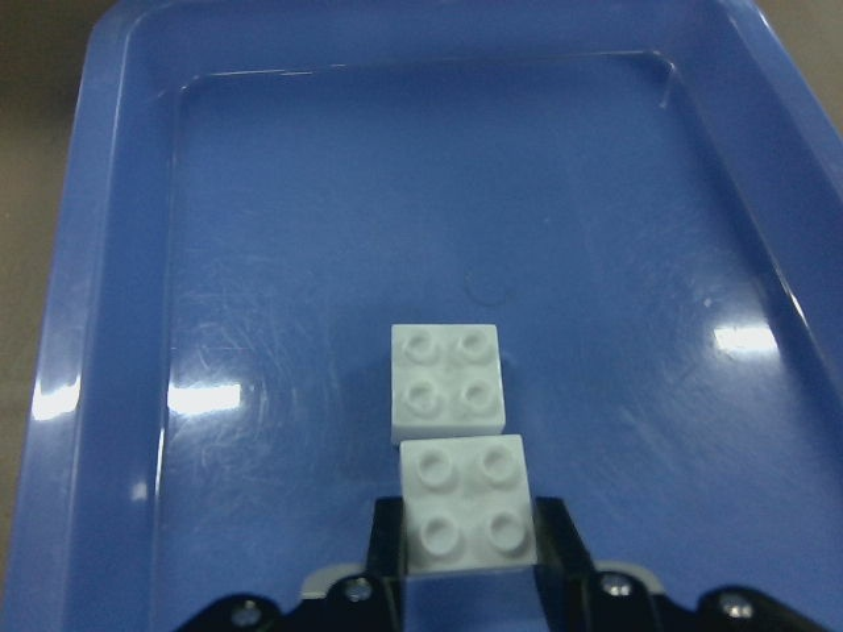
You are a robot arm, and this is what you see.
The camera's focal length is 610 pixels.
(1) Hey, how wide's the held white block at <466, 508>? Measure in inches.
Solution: 1.2 in
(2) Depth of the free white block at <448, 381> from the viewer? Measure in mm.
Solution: 178 mm
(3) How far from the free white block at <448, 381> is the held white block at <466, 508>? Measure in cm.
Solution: 4.0 cm
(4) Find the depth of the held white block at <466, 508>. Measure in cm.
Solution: 15.1 cm
